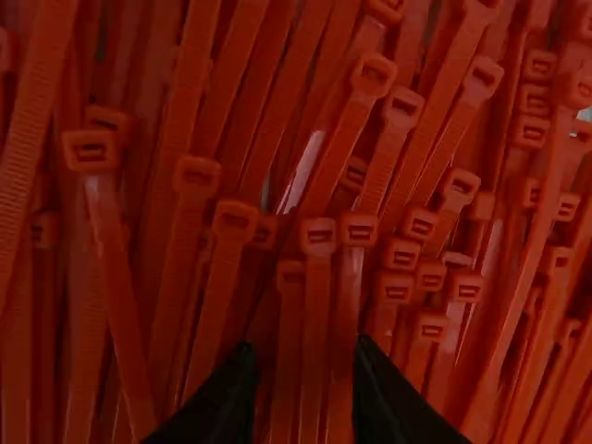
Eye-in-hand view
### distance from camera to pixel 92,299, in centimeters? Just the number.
8.1

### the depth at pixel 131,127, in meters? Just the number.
0.076

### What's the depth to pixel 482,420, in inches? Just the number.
4.1

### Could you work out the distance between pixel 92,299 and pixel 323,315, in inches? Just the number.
2.1

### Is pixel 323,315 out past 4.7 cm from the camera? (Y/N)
Y.

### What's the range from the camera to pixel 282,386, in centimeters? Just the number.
9.4

